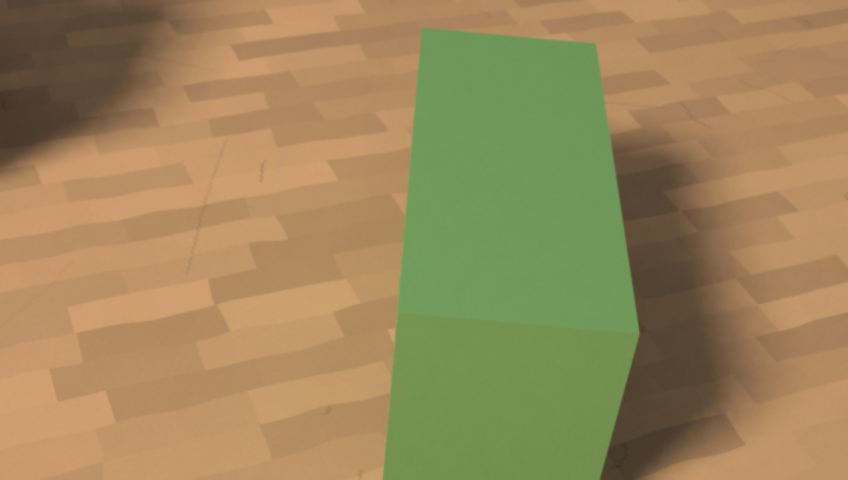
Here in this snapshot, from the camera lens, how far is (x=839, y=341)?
11.24 inches

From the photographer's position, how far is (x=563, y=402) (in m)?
0.21

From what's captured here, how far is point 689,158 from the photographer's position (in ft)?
1.12

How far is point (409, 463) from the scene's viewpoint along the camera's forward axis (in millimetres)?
227

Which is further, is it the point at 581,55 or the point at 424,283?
the point at 581,55

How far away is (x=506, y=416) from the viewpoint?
0.22m

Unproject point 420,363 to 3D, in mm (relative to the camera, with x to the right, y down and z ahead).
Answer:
(-1, 22, 210)

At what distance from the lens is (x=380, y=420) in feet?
0.83

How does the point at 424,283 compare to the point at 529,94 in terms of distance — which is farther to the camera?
the point at 529,94

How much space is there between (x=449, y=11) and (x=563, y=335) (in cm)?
21.7

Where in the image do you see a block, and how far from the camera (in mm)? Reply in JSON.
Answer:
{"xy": [509, 267], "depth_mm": 214}

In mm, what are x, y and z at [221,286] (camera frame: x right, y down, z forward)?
(-49, 11, 283)

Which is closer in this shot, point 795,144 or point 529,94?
point 529,94

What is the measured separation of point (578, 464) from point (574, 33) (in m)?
0.20

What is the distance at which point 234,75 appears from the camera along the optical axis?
357 mm

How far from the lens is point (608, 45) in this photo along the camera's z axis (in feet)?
1.28

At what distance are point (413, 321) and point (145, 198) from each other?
0.13 m

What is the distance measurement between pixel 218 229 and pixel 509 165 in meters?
0.09
